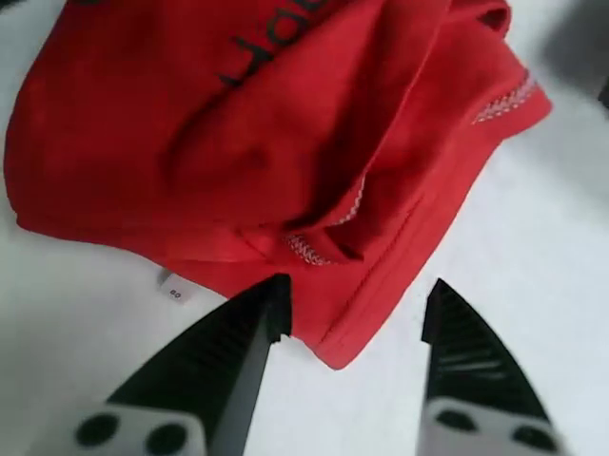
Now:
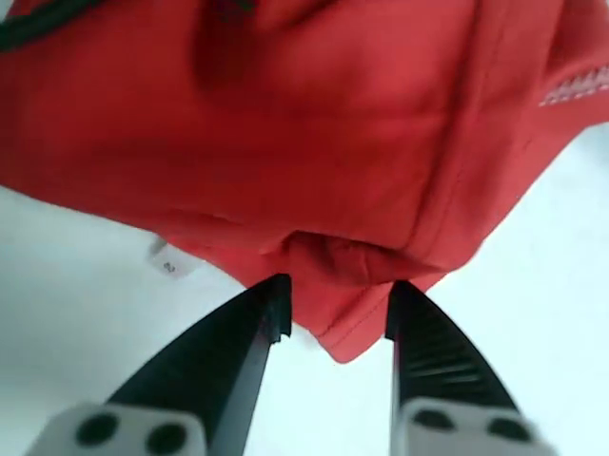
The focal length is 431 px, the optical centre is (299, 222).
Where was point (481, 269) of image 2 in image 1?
[448, 270]
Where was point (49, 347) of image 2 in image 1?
[68, 379]
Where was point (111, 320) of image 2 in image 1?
[124, 348]
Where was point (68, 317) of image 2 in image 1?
[84, 349]
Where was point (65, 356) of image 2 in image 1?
[82, 387]
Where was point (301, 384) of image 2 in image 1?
[300, 393]
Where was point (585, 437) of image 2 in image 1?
[573, 423]
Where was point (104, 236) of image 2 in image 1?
[115, 270]
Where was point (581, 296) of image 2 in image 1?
[541, 287]
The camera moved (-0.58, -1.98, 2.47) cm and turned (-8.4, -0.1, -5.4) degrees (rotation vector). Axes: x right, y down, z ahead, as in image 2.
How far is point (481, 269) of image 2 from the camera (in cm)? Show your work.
In image 1: (448, 270)
Lens distortion: small
Corrected for the turn = (448, 270) rotated by (8.4, 0.1, 5.4) degrees = (445, 220)
Parallax in y = 220 - 269 = -49 px
Pixels from centre = 220 - 222 = -2 px
Depth = (focal length · move down - pixels from centre · move ahead) / parallax = (431 · (-1.98) - (-2) · 2.47) / (-49) = (-853.38 - (-4.94)) / (-49) = -848.44 / (-49) = 17.3 cm
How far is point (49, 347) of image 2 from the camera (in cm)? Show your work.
In image 1: (68, 379)
Lens distortion: small
Corrected for the turn = (68, 379) rotated by (8.4, 0.1, 5.4) degrees = (67, 289)
Parallax in y = 289 - 347 = -58 px
Pixels from centre = 289 - 222 = 67 px
Depth = (focal length · move down - pixels from centre · move ahead) / parallax = (431 · (-1.98) - 67 · 2.47) / (-58) = (-853.38 - 165.49) / (-58) = -1018.87 / (-58) = 17.6 cm
